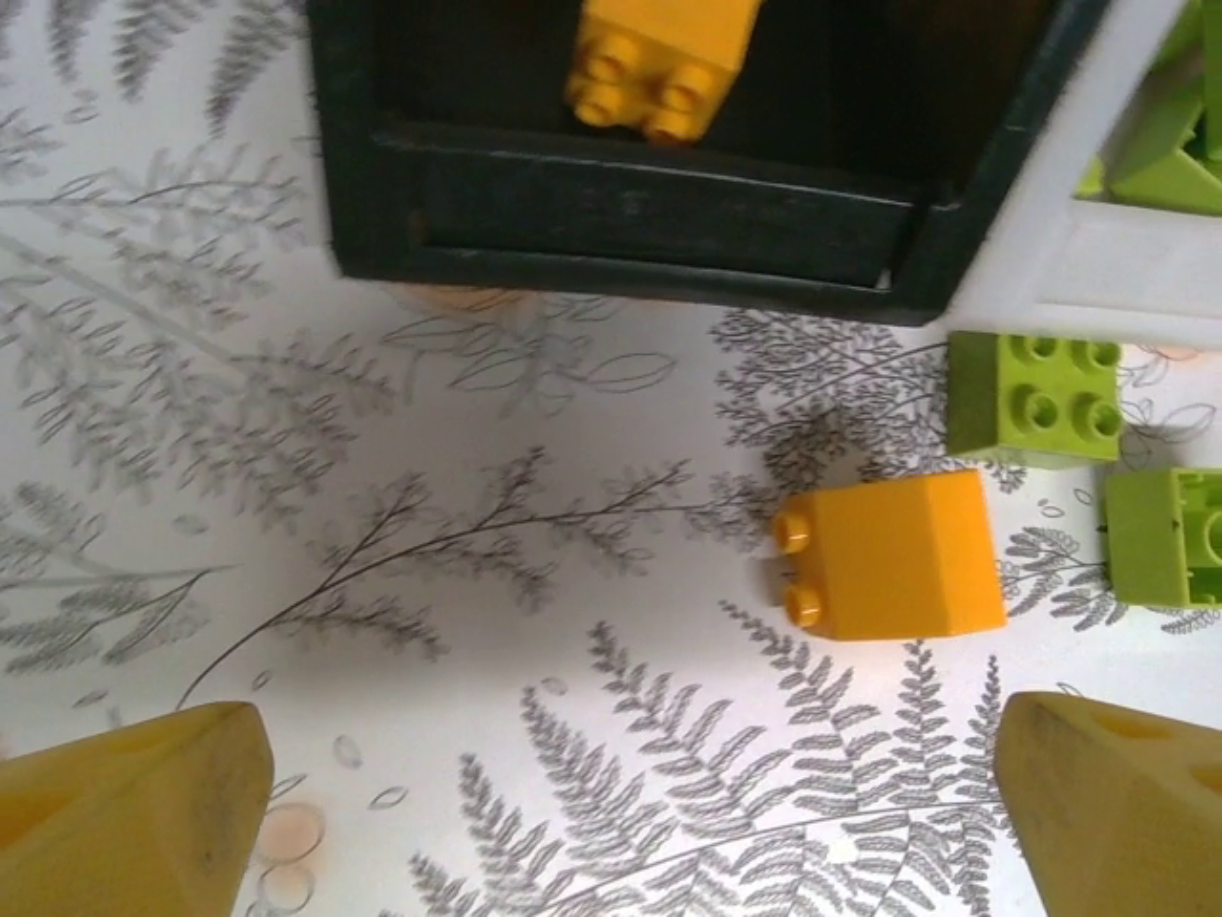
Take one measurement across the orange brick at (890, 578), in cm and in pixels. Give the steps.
True span ≈ 3.1 cm
Opposite edges: (877, 483), (899, 638)
Span in the image = sqrt((899 - 877)^2 + (638 - 483)^2) = 157 px
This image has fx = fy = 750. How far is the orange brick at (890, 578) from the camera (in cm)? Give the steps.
Depth = focal length * true span / span in the image = 750 * 3.1 / 157 = 14.8 cm
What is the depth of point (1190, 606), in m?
0.162
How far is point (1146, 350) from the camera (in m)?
0.197
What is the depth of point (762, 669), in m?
0.166
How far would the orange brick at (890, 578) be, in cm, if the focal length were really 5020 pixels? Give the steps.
Depth = focal length * true span / span in the image = 5020 * 3.1 / 157 = 99.1 cm
